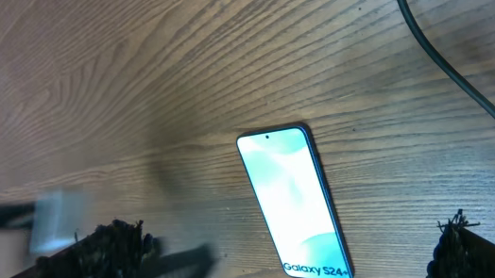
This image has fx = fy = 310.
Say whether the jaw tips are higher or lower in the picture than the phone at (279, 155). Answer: Lower.
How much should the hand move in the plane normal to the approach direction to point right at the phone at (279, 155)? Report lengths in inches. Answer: 0.5 in left, 2.4 in down.
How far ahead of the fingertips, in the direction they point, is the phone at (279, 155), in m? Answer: Approx. 0.159 m.
